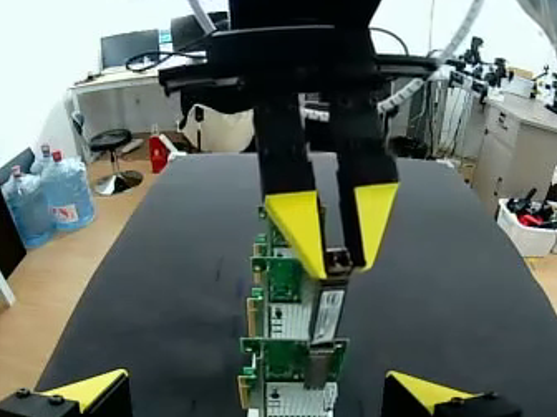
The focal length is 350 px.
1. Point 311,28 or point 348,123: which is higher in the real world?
point 311,28
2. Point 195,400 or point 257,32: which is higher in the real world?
point 257,32
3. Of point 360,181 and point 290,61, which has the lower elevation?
point 360,181
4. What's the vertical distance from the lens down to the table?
0.312 metres
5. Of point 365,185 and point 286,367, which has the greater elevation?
point 365,185
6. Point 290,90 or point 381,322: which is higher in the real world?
point 290,90
